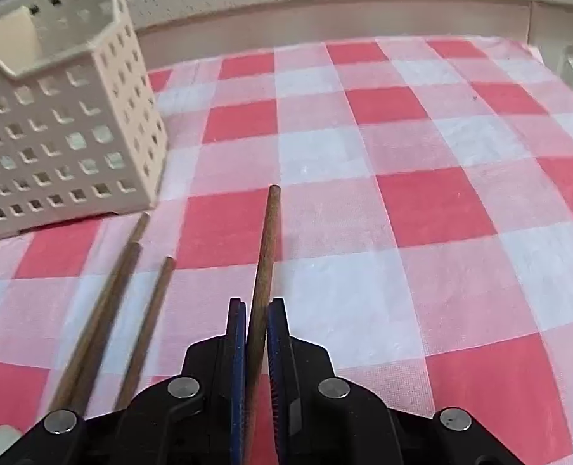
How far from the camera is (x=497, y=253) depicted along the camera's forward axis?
0.176 meters

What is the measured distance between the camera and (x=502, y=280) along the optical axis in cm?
16.5

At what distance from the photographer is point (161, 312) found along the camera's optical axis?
0.580 ft

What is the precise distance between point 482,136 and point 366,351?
0.589 ft

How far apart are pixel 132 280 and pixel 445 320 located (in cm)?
15.4

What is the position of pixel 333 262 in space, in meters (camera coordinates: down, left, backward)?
(0.014, -0.022, -0.187)

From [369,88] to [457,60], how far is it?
11.9cm

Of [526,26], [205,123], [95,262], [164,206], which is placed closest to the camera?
[95,262]

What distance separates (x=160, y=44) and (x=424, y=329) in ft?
1.289

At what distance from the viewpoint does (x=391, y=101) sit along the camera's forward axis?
288 millimetres

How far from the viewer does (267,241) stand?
194 mm

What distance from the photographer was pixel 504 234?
0.184m

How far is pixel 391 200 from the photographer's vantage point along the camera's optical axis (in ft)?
0.695

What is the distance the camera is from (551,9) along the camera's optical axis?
0.359 meters

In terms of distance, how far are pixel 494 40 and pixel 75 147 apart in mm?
448

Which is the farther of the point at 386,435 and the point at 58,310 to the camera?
the point at 58,310

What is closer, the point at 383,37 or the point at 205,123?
the point at 205,123

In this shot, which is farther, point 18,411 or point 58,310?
point 58,310

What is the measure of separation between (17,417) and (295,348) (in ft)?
0.477

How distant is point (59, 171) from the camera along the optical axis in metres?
0.199

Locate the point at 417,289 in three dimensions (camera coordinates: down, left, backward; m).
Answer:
(0.026, -0.060, -0.170)

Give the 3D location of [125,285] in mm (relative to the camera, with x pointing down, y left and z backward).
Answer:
(28, 83, -189)

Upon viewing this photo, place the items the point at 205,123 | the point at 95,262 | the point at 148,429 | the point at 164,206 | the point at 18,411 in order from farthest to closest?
1. the point at 205,123
2. the point at 164,206
3. the point at 95,262
4. the point at 18,411
5. the point at 148,429
